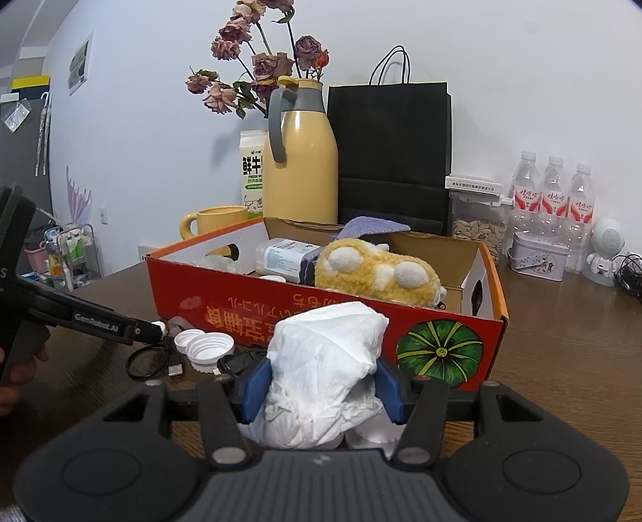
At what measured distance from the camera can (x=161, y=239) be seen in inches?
45.41

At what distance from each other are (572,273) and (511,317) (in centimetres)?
32.8

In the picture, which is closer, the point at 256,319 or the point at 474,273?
the point at 256,319

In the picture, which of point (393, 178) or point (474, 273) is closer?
point (474, 273)

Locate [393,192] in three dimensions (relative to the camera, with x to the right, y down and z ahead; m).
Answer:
(0.138, -0.131, 0.579)

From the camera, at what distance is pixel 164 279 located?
284 mm

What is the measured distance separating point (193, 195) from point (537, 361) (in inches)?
41.20

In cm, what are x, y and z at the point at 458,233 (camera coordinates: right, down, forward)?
(24.5, -5.4, 52.7)

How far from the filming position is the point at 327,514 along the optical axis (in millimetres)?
38

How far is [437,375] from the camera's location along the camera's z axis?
0.641 feet

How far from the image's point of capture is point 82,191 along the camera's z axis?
146.7 centimetres

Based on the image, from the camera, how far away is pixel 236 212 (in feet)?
1.717

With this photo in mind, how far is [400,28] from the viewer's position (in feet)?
1.852

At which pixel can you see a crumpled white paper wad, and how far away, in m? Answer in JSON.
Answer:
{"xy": [327, 364], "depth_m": 0.114}

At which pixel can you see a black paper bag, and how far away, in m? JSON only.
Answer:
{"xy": [390, 153], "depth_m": 0.566}

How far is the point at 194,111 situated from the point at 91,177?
97.3cm

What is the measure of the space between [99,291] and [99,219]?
4.526 ft

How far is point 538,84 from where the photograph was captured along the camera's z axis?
18.23 inches

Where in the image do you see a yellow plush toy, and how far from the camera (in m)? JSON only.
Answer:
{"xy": [377, 271], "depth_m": 0.232}

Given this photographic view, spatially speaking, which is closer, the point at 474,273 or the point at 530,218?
the point at 474,273

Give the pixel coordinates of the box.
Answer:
[280, 310]

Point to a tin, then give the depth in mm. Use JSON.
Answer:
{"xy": [538, 259], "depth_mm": 451}
